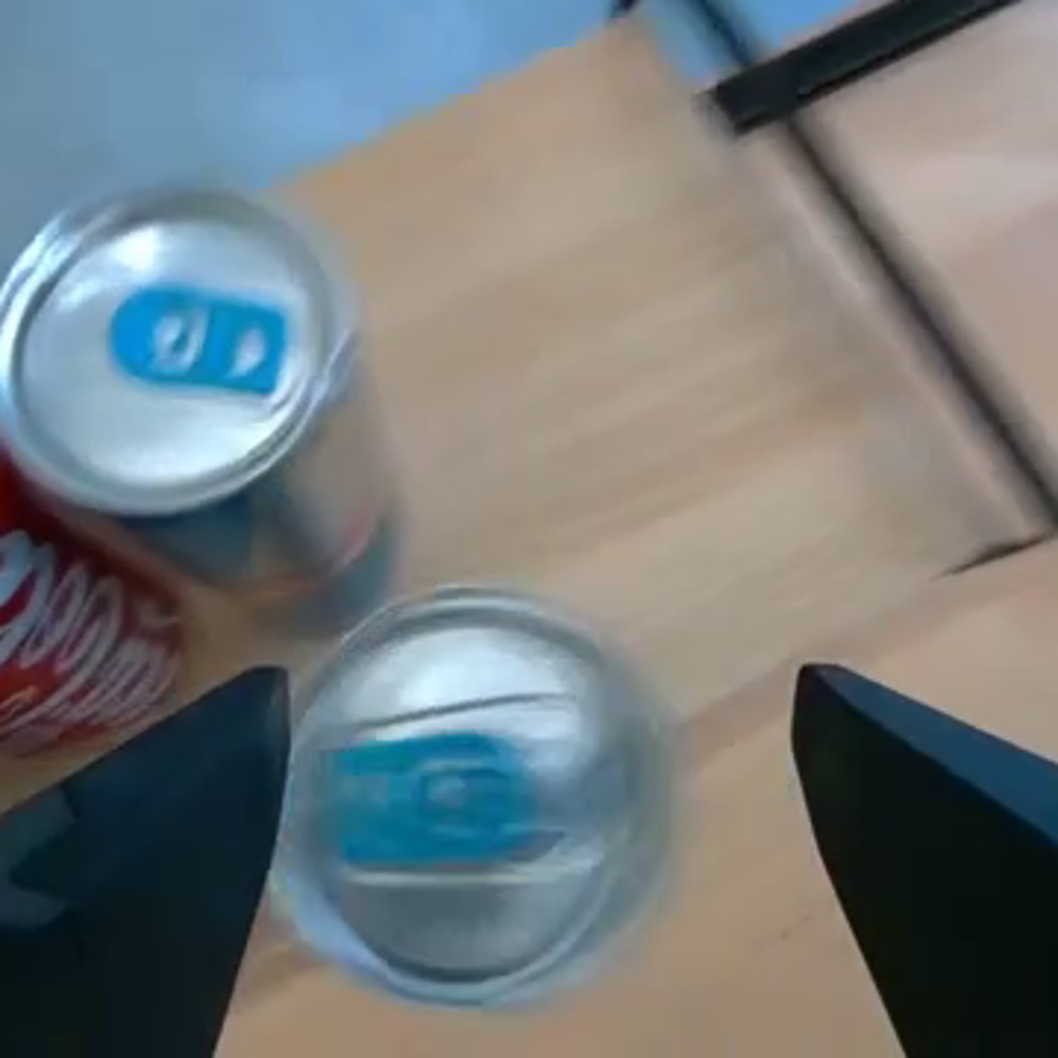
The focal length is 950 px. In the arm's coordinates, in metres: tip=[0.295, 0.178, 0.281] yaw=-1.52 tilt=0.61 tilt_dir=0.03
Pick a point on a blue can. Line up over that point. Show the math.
Blue can: pixel (451, 777)
Where the gripper would land: (519, 716)
Offset right in the picture ≈ -0.009 m
Offset up in the picture ≈ -0.008 m
Picture right, in the arm's axes = (cos(yaw), sin(yaw)) = (cos(-1.52), sin(-1.52)) = (0.051, -0.999)
Picture up, in the arm's axes = (-sin(yaw), cos(yaw)) = (0.999, 0.051)
Move = offset right × picture right + offset up × picture up = -0.009 × (0.051, -0.999) + (-0.008) × (0.999, 0.051) = (-0.008, 0.009) m
Target = tip + move = (0.295, 0.178) + (-0.008, 0.009) = (0.287, 0.187) m
Distance to move = √((-0.008)² + 0.009²) = 0.012 m
Lined up to begin with (within 0.02 m)? 0.012 < 0.02, so yes
